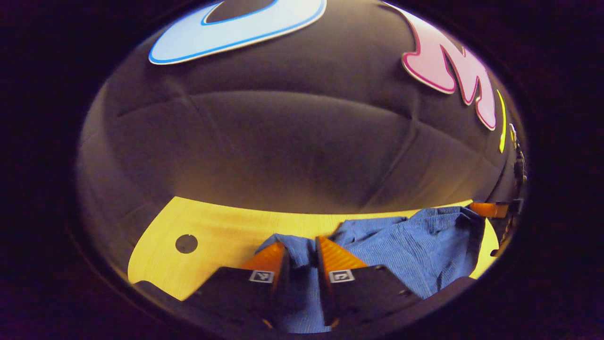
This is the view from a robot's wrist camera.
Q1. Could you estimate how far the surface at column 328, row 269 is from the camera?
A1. 3.0in

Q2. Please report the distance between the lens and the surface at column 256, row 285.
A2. 2.1in

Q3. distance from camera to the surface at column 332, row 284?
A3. 2.1in

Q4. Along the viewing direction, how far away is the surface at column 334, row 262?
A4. 3.4in

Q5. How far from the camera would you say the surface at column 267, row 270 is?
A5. 3.0in

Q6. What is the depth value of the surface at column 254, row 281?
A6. 2.2in

